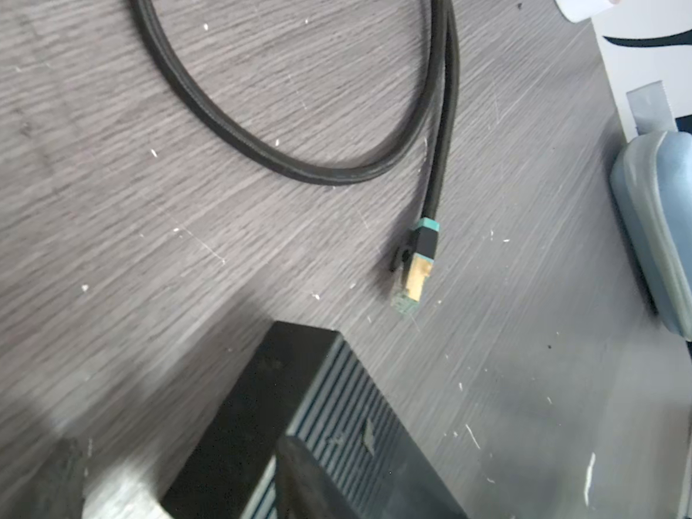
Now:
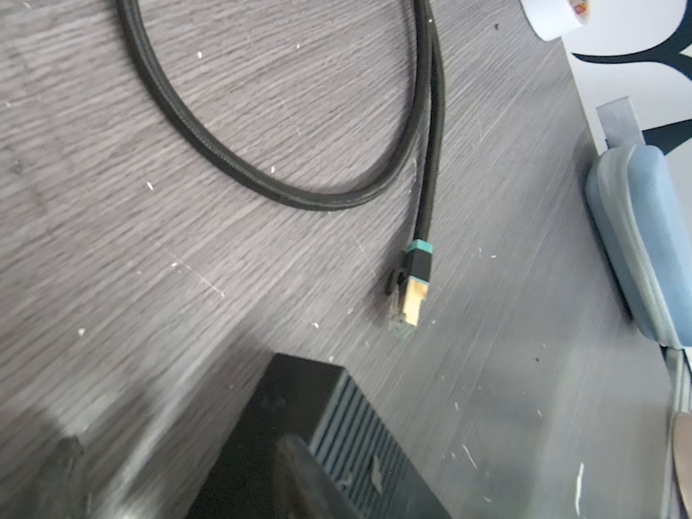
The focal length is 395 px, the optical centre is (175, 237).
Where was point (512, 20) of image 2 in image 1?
[537, 0]
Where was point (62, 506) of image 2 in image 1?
on the gripper
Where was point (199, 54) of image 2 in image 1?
[206, 27]
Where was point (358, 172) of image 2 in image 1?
[365, 149]
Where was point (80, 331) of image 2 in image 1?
[83, 287]
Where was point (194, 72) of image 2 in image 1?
[200, 44]
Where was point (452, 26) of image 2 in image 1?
[471, 5]
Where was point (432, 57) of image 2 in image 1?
[447, 35]
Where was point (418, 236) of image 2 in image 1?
[425, 214]
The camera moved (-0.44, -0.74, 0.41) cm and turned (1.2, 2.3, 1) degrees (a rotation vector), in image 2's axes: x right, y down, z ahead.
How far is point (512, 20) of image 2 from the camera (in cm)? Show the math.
In image 1: (537, 0)
Lens distortion: small, but non-square pixels can throw off triangulation
Depth by eye ≈ 30.8 cm
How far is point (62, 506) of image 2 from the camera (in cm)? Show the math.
In image 1: it moves with the camera, so can't triangulate
Depth by eye ≈ 7.7 cm
